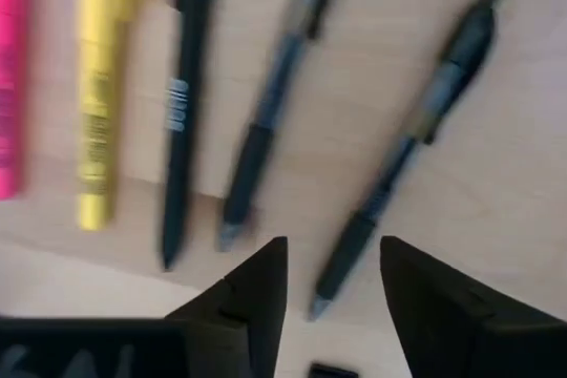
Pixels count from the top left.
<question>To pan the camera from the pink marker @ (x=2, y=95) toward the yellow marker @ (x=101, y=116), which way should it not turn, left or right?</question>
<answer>Left</answer>
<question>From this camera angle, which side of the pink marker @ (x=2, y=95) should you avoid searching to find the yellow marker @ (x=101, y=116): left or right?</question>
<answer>Left</answer>
